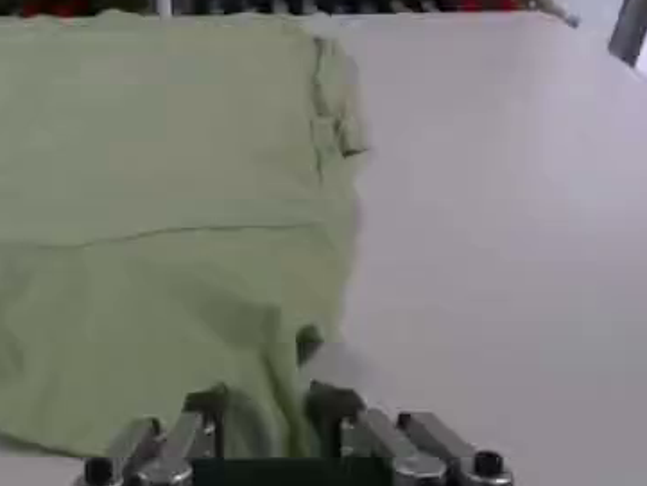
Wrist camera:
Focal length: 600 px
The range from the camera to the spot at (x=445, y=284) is 33.3 cm.
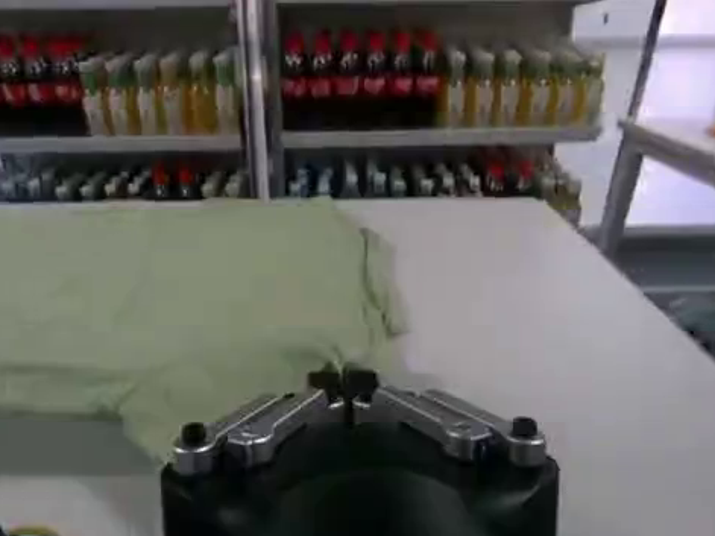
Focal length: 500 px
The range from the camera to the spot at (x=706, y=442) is 38.0 cm.
